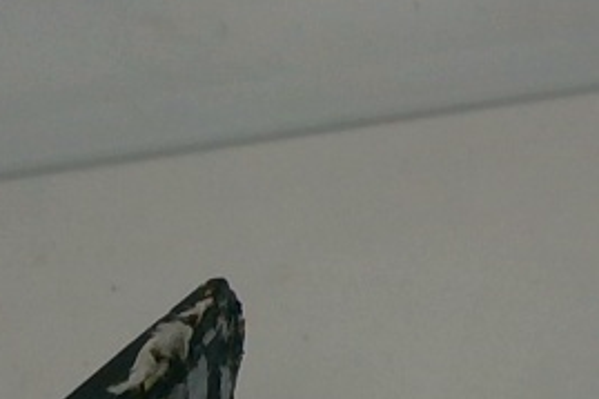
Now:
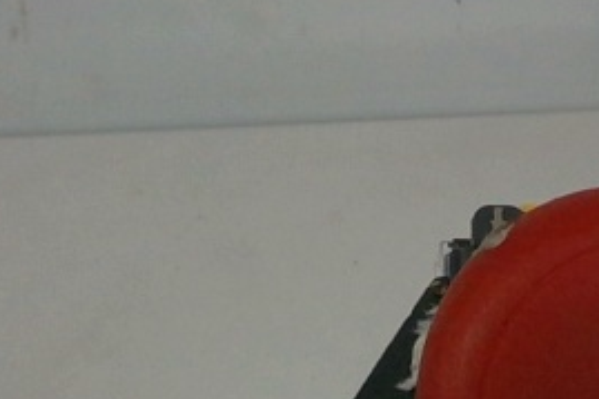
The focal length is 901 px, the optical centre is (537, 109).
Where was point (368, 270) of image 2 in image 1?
[322, 344]
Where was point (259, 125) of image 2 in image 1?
[187, 152]
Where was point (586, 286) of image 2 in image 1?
moved
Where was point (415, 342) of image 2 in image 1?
on the gripper
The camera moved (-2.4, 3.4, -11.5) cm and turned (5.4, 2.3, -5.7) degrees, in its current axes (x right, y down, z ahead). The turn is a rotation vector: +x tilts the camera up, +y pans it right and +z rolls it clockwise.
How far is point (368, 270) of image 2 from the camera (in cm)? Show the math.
In image 1: (322, 344)
Lens distortion: small
Corrected for the turn = (322, 344) rotated by (-5.4, -2.3, 5.7) degrees = (249, 415)
Shift in y = 415 - 270 = 145 px
Pixels from centre = 415 - 109 = 306 px
Depth = (focal length · move down - pixels from centre · move ahead) / shift = (901 · 3.4 - 306 · (-11.5)) / 145 = (3063.4 - (-3519)) / 145 = 6582.4 / 145 = 45.4 cm
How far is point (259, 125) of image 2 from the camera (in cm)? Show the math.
In image 1: (187, 152)
Lens distortion: small
Corrected for the turn = (187, 152) rotated by (-5.4, -2.3, 5.7) degrees = (135, 201)
Shift in x = 135 - 259 = -124 px
Pixels from centre = 135 - 537 = -402 px
Depth = (focal length · move right - pixels from centre · move ahead) / shift = (901 · (-2.4) - (-402) · (-11.5)) / (-124) = (-2162.4 - 4623) / (-124) = -6785.4 / (-124) = 54.7 cm
